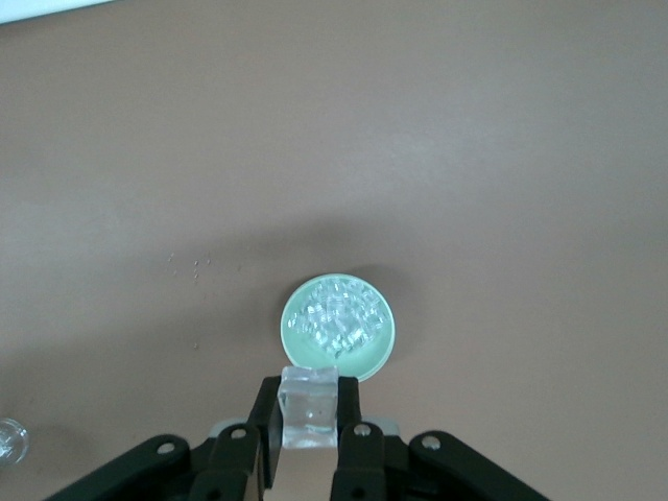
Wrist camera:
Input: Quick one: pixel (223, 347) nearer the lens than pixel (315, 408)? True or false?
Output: false
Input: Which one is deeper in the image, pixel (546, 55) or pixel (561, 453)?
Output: Farther: pixel (561, 453)
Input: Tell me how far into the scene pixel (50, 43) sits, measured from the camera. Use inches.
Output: Its depth is about 19.3 inches.
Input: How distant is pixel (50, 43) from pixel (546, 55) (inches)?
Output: Looks like 23.4 inches.
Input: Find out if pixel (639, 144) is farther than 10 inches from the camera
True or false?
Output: true
